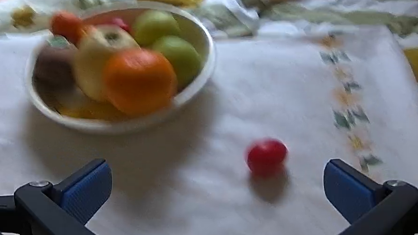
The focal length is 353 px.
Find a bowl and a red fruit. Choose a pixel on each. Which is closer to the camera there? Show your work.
Bowl: pixel (201, 82), depth ~ 30.9 cm
Red fruit: pixel (267, 156), depth ~ 26.5 cm
Comparison: 26.5 < 30.9
Answer: red fruit
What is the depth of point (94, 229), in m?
0.23
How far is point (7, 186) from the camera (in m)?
0.26
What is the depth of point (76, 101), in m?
0.33
